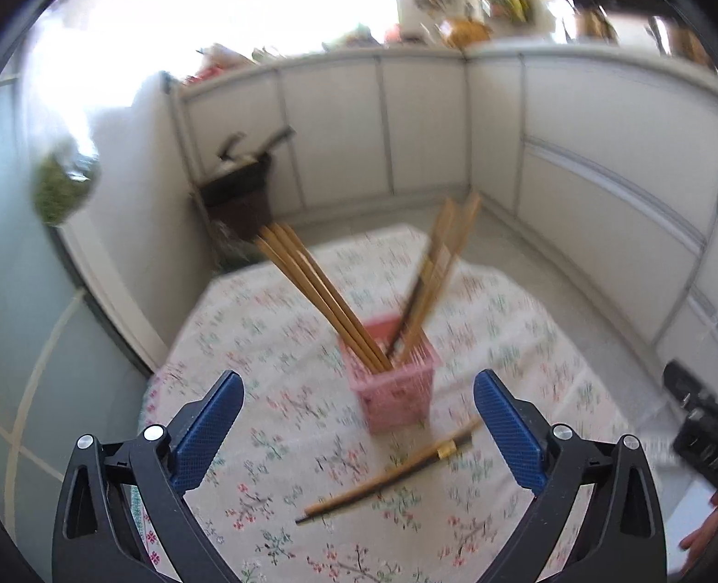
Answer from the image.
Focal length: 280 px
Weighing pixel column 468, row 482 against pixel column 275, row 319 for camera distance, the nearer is pixel column 468, row 482.
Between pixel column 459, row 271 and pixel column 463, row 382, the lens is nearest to pixel column 463, row 382.
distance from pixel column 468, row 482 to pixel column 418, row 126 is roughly 1.239 metres
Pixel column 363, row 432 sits 0.277 metres from the camera.
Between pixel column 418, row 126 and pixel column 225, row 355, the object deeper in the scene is pixel column 418, row 126.
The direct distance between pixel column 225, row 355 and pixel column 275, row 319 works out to 0.096 metres.
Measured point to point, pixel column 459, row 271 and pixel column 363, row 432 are 0.303 metres apart.
